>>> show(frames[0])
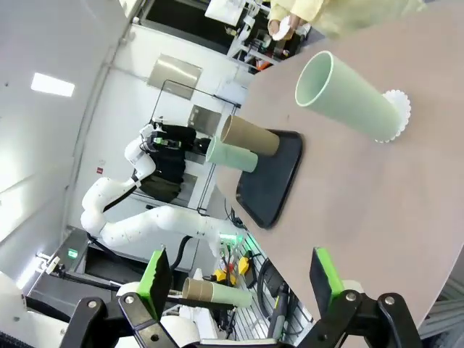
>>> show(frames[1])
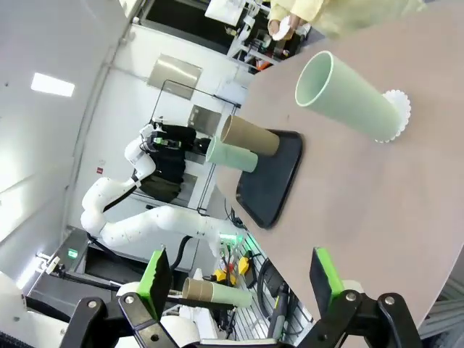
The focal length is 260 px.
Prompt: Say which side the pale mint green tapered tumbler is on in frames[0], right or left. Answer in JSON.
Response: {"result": "right"}

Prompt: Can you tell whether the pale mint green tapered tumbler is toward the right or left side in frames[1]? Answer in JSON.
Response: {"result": "right"}

